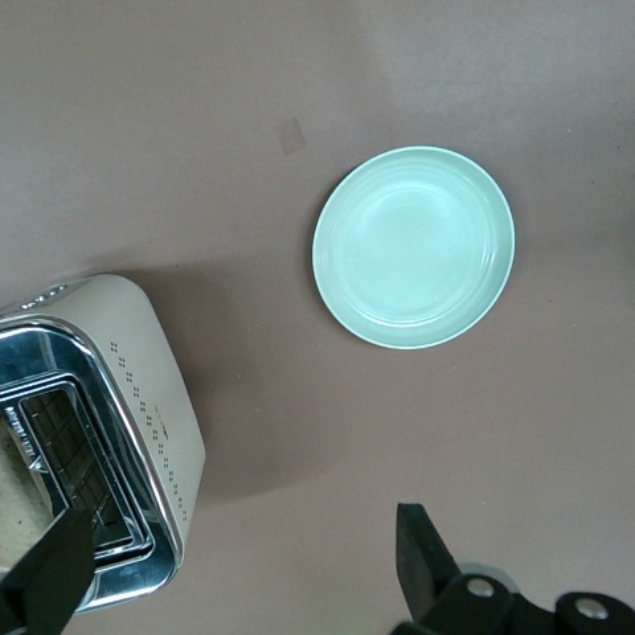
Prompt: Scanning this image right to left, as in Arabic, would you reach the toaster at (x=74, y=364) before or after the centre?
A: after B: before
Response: A

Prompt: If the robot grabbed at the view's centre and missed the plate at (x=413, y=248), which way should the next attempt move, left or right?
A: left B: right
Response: B

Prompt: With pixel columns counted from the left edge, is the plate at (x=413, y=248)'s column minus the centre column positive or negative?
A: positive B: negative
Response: A

